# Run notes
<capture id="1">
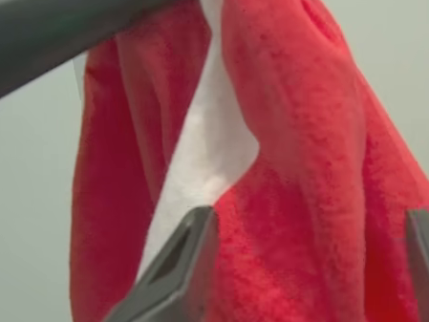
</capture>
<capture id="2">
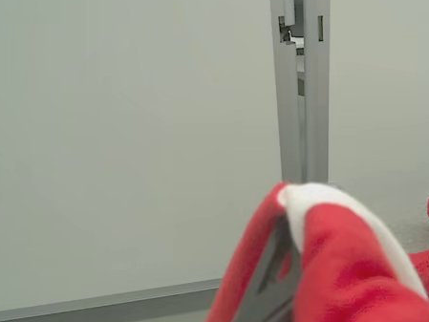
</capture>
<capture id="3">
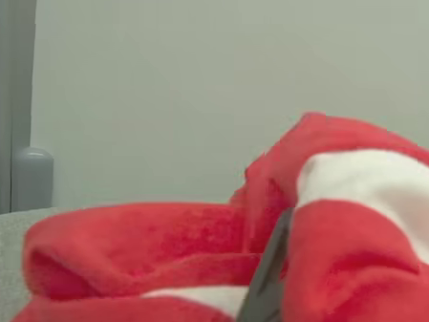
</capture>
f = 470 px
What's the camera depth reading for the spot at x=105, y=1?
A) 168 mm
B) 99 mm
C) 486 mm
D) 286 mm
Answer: C
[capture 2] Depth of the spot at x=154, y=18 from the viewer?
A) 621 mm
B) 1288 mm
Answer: A
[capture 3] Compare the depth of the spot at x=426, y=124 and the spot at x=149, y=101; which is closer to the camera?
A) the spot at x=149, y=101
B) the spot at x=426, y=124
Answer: A
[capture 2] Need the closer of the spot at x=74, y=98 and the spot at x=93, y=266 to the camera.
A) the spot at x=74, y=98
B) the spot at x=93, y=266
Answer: A
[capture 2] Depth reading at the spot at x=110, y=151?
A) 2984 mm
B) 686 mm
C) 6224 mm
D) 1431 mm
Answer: B
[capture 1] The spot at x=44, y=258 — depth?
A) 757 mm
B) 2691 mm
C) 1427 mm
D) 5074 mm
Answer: A
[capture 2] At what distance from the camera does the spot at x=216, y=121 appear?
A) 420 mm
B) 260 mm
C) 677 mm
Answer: C
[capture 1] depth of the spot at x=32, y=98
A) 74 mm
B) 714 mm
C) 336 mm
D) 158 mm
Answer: B
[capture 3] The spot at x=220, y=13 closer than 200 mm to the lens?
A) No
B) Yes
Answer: A
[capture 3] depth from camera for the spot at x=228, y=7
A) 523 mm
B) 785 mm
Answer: A
